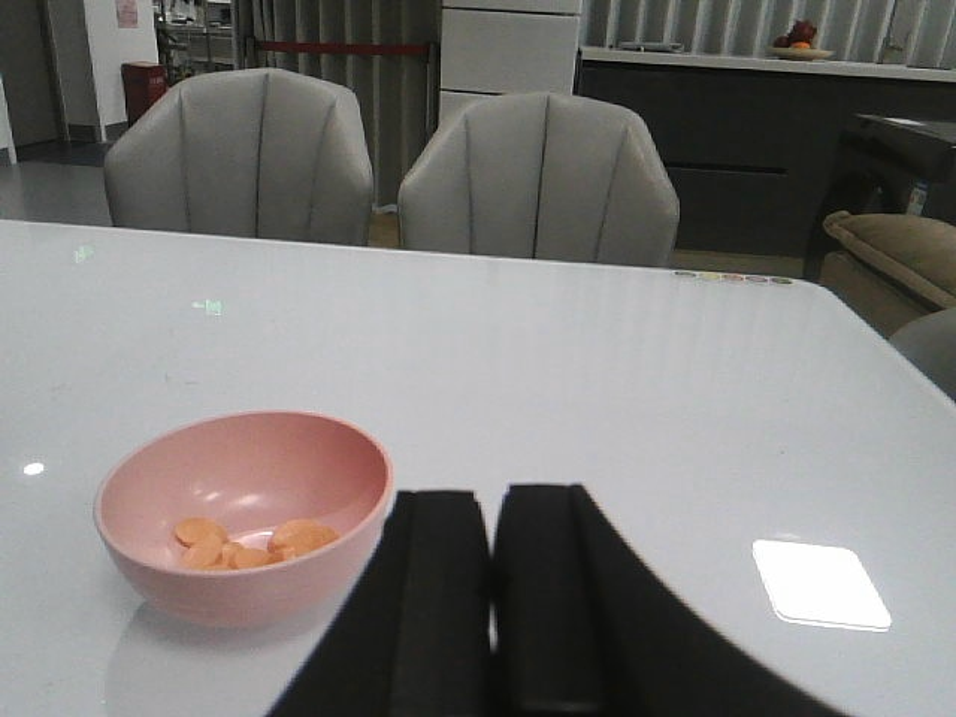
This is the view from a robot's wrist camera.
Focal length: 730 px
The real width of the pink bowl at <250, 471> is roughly 12.5 cm.
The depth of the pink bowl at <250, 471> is 40.3 cm.
